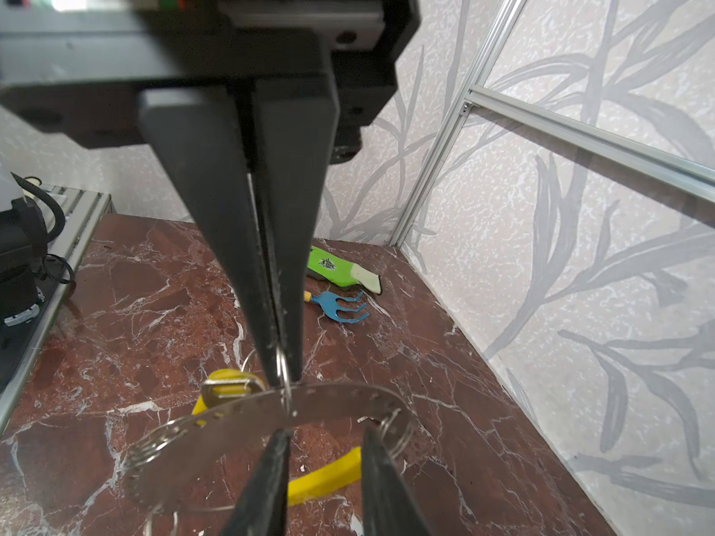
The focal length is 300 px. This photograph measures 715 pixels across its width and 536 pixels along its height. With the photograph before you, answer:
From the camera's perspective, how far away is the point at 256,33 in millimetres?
67

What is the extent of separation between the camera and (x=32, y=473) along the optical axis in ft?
0.785

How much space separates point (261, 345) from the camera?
86 millimetres

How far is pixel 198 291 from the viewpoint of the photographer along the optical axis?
47.6 cm

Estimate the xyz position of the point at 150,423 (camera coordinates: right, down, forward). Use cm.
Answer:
(-23.1, 16.3, 30.9)

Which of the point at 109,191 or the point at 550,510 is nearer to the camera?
the point at 550,510

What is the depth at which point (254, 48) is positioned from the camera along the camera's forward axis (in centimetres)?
6.6

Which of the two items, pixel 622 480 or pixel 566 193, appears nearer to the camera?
pixel 622 480

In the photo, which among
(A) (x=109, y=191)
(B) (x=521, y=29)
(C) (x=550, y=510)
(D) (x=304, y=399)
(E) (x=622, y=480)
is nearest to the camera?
(D) (x=304, y=399)

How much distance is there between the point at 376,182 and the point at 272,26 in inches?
29.97

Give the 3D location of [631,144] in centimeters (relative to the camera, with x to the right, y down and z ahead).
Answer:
(37.9, -16.2, 47.6)

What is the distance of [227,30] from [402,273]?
734 mm

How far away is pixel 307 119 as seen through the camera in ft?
0.235

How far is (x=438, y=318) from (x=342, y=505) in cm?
43.0

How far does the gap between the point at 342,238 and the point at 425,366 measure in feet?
1.424

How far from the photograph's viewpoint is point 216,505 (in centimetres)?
28.3

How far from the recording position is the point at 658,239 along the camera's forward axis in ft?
1.569
